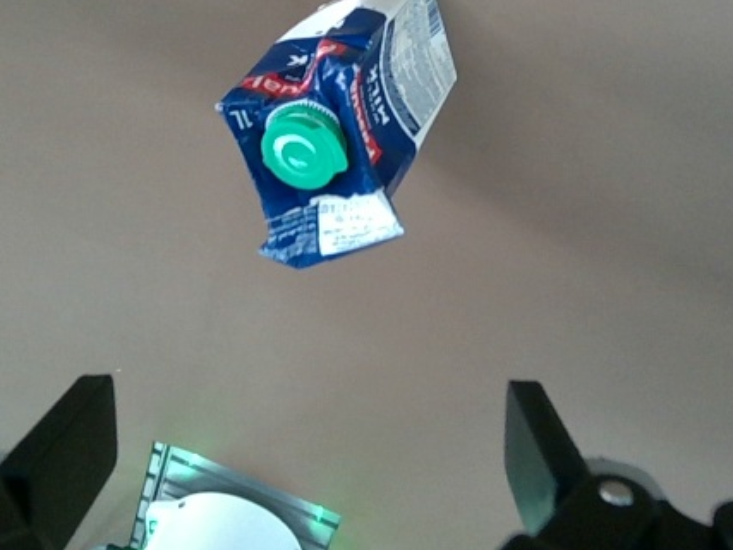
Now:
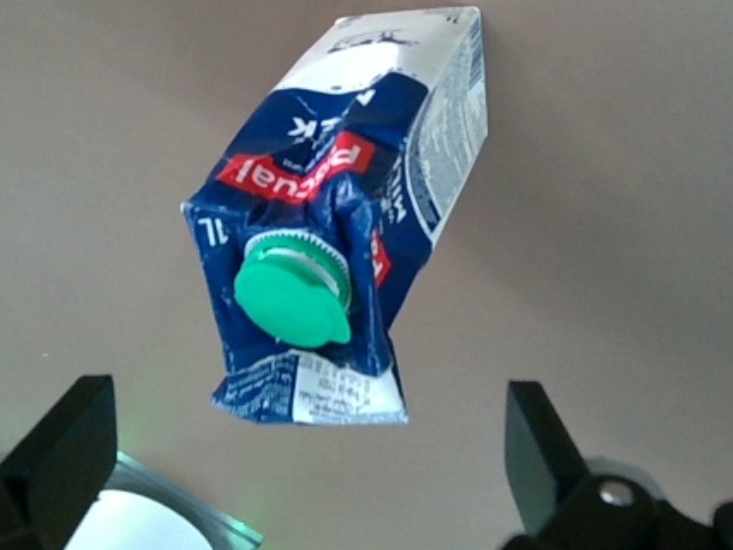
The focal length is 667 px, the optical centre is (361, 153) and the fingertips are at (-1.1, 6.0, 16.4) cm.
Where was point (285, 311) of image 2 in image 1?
[300, 161]
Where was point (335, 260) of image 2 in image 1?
[328, 116]
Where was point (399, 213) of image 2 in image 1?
[383, 118]
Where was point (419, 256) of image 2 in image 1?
[405, 151]
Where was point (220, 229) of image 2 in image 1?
[246, 117]
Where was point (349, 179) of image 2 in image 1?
[329, 59]
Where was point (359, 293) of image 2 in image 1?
[349, 136]
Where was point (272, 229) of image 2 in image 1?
[281, 104]
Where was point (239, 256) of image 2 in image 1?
[262, 131]
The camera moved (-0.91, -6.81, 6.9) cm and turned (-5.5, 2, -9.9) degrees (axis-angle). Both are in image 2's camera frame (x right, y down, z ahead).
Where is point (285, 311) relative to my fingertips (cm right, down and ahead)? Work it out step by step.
Match in image 1: (300, 161)
Lens distortion: small
Without the rotation = (300, 161) rotated by (5.5, -2, 9.9) degrees = (281, 84)
Disparity in y = 84 − 311 = -227 px
Pixels from centre = 84 − 153 = -69 px
Depth = (focal length × move down − pixels from centre × move ahead) / disparity = (667 × (-6.81) − (-69) × 6.9) / (-227) = (-4542.27 − (-476.1)) / (-227) = -4066.17 / (-227) = 17.9 cm
Right of the camera = (x − centre x) × depth / focal length = (285 − 361) × 17.9 / 667 = -2.0 cm
Down from the camera = (y − centre y) × depth / focal length = (311 − 153) × 17.9 / 667 = 4.2 cm
Offset = (right, down, depth) − fingertips = (-2.0, 4.2, 17.9) − (-1.1, 6.0, 16.4) = (-0.9, -1.8, 1.5) cm
If I closed now, would that point be between the fingertips? no
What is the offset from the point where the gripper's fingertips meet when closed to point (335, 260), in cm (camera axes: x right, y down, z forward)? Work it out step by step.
Match in image 1: (328, 116)
Lens distortion: small
Without the rotation = (328, 116) rotated by (5.5, -2, 9.9) degrees = (317, 44)
Disparity in y = 44 − 260 = -216 px
Pixels from centre = 44 − 153 = -109 px
Depth = (focal length × move down − pixels from centre × move ahead) / disparity = (667 × (-6.81) − (-109) × 6.9) / (-216) = (-4542.27 − (-752.1)) / (-216) = -3790.17 / (-216) = 17.5 cm
Right of the camera = (x − centre x) × depth / focal length = (335 − 361) × 17.5 / 667 = -0.7 cm
Down from the camera = (y − centre y) × depth / focal length = (260 − 153) × 17.5 / 667 = 2.8 cm
Offset = (right, down, depth) − fingertips = (-0.7, 2.8, 17.5) − (-1.1, 6.0, 16.4) = (0.4, -3.2, 1.1) cm
If I closed now, would that point be between the fingertips? no
